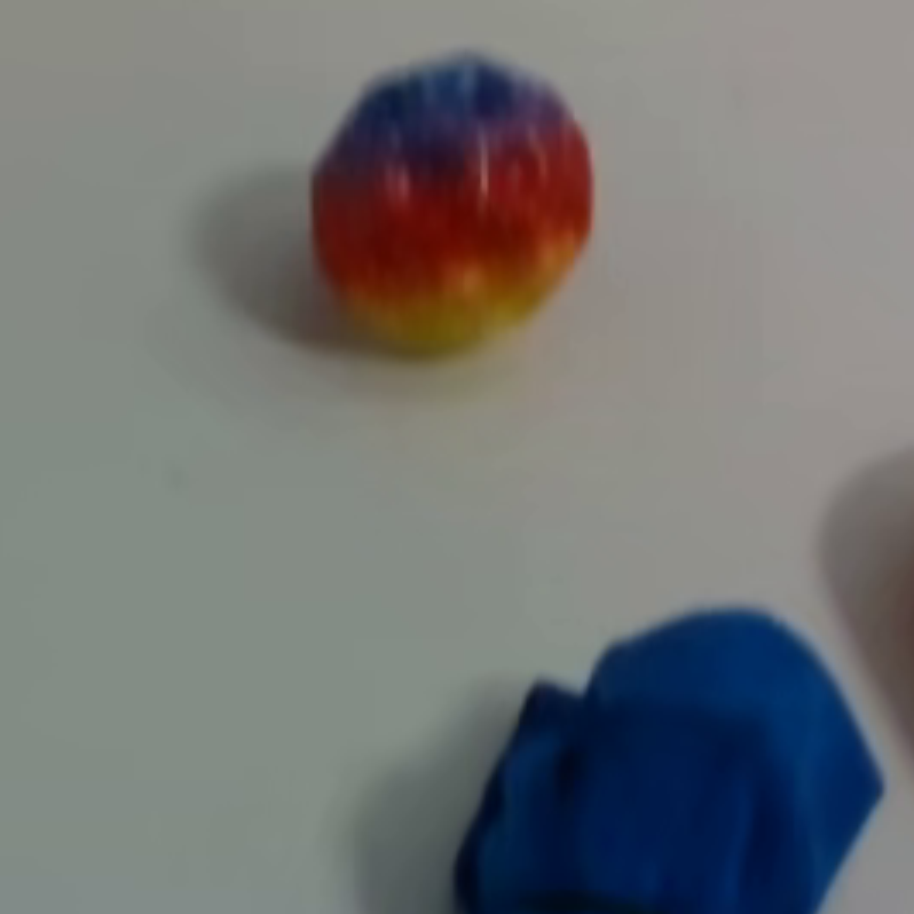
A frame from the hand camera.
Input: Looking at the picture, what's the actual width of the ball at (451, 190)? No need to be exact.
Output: 7 centimeters
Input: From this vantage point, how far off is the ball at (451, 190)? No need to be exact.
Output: 52 centimeters
